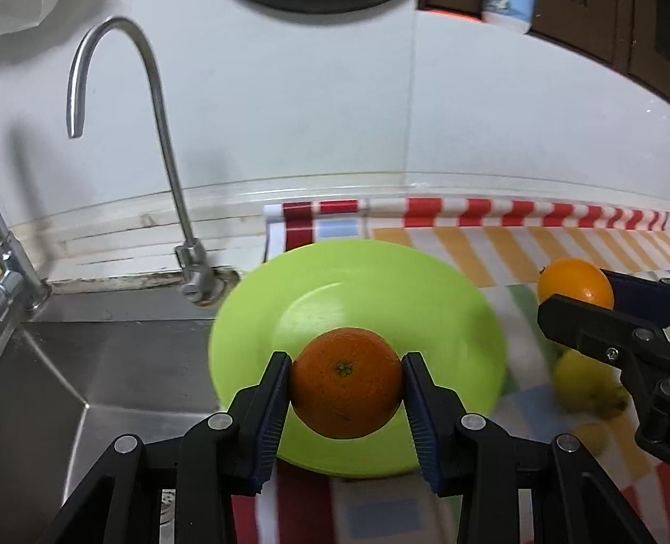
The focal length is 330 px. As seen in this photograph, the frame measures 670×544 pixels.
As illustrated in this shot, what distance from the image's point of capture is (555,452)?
58 mm

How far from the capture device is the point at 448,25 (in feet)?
0.804

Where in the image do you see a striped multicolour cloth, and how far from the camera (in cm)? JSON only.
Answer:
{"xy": [510, 240], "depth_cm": 35.6}

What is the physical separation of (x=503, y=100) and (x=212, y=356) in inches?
15.08

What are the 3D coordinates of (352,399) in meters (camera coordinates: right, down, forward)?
(0.005, 0.039, 0.096)

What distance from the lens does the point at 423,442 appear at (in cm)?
8.1

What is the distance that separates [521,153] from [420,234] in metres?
0.172

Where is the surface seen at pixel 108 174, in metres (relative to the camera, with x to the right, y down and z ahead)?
(-0.272, -0.118, 0.312)

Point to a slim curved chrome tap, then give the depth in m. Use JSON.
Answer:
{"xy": [157, 91], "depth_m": 0.187}

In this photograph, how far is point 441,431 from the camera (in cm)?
7.5

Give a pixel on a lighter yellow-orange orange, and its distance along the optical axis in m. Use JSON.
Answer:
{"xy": [575, 282], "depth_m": 0.110}

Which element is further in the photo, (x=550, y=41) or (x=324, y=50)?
(x=550, y=41)

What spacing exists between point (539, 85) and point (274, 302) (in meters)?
0.377

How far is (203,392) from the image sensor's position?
0.233 m

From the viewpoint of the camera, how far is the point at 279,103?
29.4cm

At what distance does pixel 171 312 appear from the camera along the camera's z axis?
0.298 m

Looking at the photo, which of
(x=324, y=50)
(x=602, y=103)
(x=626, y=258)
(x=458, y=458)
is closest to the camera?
(x=458, y=458)

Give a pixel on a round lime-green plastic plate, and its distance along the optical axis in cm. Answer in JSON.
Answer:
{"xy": [403, 288], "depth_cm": 28.2}

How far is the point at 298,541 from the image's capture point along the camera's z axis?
13.4 cm

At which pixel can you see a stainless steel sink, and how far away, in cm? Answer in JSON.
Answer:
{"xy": [82, 368], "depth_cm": 24.3}

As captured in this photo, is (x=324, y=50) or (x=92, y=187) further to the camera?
(x=92, y=187)

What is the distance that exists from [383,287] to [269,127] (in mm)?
197
